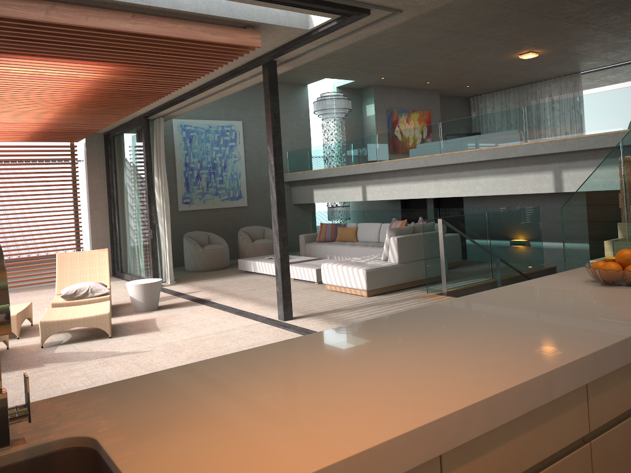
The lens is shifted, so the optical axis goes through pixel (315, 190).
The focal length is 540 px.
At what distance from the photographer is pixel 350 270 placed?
290 inches

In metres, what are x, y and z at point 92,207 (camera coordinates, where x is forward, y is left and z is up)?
(11.07, 4.53, -0.33)

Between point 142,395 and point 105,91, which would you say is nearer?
point 142,395

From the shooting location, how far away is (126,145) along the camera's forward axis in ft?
33.1

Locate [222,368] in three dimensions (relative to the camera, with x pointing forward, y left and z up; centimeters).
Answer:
(161, 27, -53)

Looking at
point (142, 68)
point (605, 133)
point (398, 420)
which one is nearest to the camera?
point (398, 420)

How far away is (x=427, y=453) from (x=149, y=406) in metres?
0.68

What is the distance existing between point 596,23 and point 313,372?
10909 mm

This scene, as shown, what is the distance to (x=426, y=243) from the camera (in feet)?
23.7

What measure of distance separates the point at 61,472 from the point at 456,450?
869 millimetres

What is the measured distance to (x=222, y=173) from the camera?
12.7 meters

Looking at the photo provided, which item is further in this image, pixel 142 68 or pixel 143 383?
pixel 142 68

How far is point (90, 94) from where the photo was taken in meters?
6.50

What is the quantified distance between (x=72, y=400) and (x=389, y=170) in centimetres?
955

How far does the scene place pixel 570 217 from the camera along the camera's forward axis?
5388 millimetres

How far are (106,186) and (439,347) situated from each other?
35.0 feet

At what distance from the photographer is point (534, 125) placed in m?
8.19

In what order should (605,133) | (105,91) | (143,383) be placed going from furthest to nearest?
(605,133) → (105,91) → (143,383)

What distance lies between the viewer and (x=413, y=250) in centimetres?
764

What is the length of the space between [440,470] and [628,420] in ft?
2.80

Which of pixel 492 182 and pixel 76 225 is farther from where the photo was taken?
pixel 76 225

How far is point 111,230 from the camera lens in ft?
37.0

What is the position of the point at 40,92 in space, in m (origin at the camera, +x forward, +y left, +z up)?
(6.18, 3.12, 1.12)
